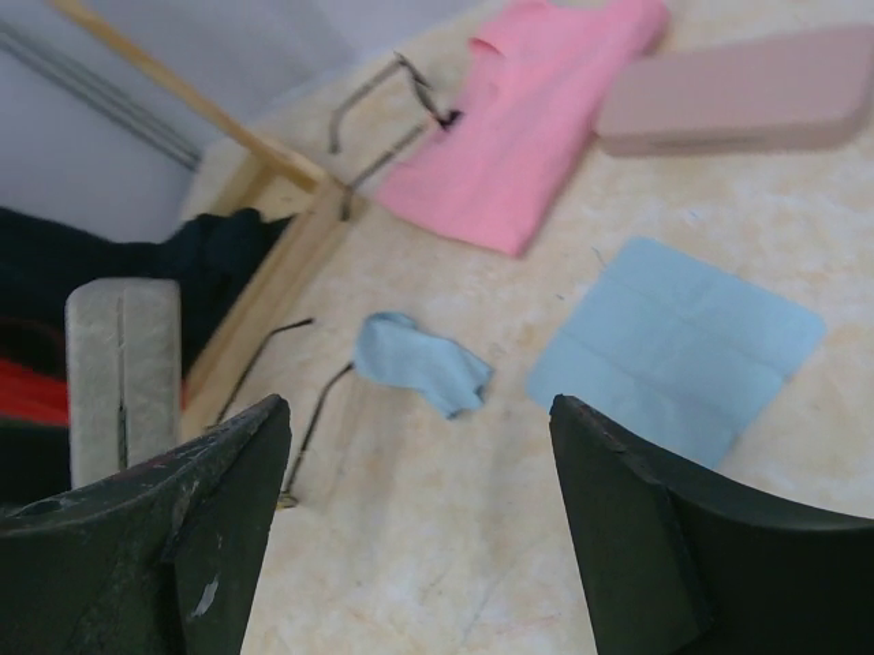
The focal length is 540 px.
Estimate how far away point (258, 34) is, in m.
0.718
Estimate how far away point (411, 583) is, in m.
0.374
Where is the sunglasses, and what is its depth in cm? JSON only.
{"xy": [445, 119], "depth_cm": 51.9}
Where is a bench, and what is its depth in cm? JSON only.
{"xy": [449, 573], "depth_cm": 36.0}
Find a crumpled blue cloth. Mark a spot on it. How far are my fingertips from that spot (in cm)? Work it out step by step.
Where the fingertips would meet: at (423, 404), depth ≈ 14.9 cm
Crumpled blue cloth: at (417, 358), depth ≈ 43.9 cm
Ahead = object depth − fingertip depth = 43.9 − 14.9 = 29.0 cm
Right of the fingertips ≈ -1.2 cm
Down from the fingertips ≈ 0.1 cm
Distance = √(ahead² + right² + down²) = √(29.0² + (-1.2)² + 0.1²) = 29.0 cm
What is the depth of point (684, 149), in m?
0.369
